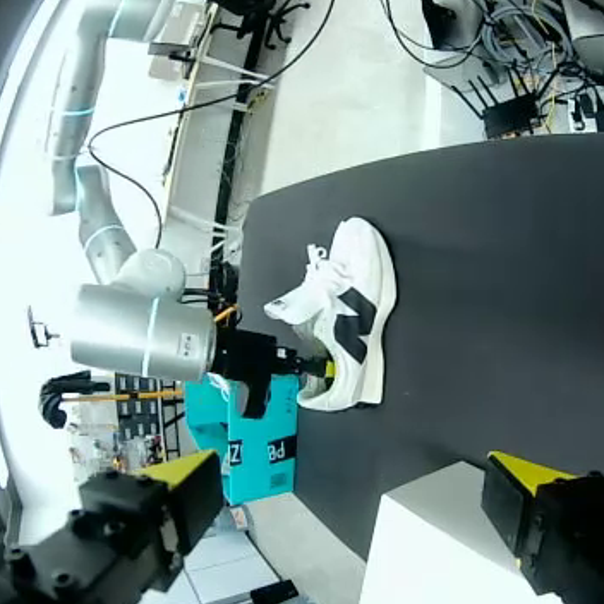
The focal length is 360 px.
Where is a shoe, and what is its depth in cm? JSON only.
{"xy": [347, 314], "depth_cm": 49.7}
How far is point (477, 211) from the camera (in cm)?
40.5
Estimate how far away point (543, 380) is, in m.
0.346
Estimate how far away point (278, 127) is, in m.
2.548
